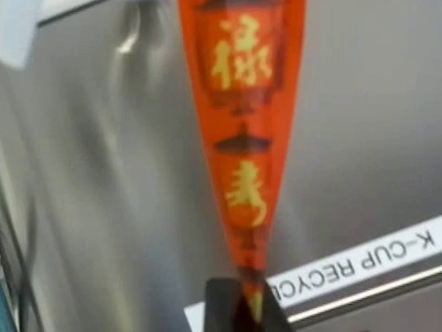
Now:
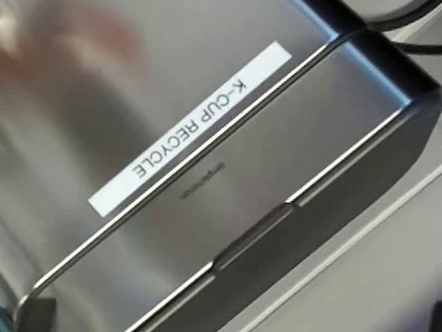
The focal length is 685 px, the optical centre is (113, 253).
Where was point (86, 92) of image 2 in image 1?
hidden
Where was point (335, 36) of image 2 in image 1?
out of view
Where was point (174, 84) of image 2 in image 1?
[339, 203]
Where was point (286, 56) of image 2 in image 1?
out of view
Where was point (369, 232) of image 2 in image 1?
out of view
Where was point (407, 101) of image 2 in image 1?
out of view
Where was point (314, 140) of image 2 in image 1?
out of view
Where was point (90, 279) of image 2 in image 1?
out of view
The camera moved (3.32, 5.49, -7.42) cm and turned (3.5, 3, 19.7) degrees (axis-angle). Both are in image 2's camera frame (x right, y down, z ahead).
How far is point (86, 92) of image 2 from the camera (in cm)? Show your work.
Match in image 1: hidden, so can't triangulate
Depth by eye ≈ 35.1 cm
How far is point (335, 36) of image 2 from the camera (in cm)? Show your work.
Match in image 1: out of view, so can't triangulate
Depth by eye ≈ 32.6 cm
